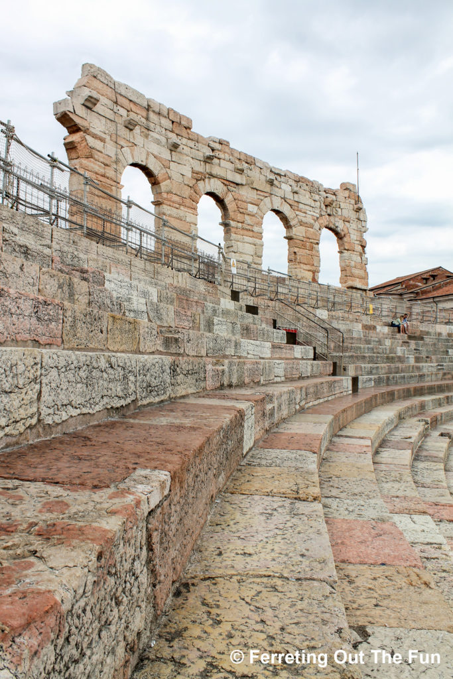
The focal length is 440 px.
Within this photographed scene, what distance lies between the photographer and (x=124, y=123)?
12.7m

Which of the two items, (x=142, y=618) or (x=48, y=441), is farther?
(x=48, y=441)

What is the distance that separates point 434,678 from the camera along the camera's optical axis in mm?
1403

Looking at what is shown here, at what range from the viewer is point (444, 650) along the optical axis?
1556 millimetres

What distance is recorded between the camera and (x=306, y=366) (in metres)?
7.98

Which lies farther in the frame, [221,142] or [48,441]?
[221,142]

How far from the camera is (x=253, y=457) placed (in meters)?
3.31

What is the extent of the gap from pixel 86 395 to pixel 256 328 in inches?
231

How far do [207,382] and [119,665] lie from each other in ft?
10.3

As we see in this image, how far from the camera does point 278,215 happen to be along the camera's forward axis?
18203 millimetres

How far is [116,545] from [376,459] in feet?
14.3

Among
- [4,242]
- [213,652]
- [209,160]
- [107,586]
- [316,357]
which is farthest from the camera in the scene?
[209,160]

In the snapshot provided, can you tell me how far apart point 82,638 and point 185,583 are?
0.79 m

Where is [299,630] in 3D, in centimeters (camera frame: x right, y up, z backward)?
(23, -92, -138)

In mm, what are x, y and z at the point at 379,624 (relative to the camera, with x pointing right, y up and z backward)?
(594, -1110, -1706)

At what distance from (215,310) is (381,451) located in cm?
346

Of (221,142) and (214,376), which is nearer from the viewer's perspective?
(214,376)

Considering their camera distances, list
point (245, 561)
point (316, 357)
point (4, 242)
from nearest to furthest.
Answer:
1. point (245, 561)
2. point (4, 242)
3. point (316, 357)

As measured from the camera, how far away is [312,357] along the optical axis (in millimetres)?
9625

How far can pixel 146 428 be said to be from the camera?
92.5 inches

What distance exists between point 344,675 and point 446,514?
10.0ft

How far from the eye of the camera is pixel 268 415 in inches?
165

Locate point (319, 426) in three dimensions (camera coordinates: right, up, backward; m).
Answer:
(0.96, -0.90, -4.51)
